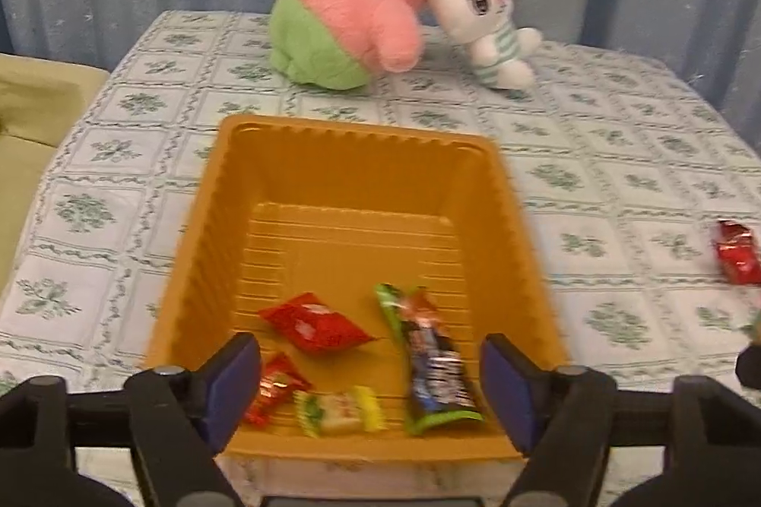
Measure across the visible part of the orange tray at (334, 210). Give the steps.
Physical span ≈ 21.0 cm
Opposite edges: (169, 280), (548, 305)
Span in pixels = √((548 − 169)² + (305 − 280)²) = 380 px
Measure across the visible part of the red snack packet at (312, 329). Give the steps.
Physical span ≈ 2.9 cm
Opposite edges: (299, 348), (328, 308)
Span in pixels = √((328 − 299)² + (348 − 308)²) = 49 px
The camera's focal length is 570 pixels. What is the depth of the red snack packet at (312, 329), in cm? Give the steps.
Distance = focal length × physical span ÷ span in pixels = 570 × 2.9 ÷ 49 = 33.7 cm
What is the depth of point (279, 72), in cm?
61.7
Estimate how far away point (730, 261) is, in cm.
41.8
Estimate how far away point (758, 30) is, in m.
0.799
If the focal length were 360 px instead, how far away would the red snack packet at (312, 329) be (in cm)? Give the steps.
Distance = focal length × physical span ÷ span in pixels = 360 × 2.9 ÷ 49 = 21.3 cm
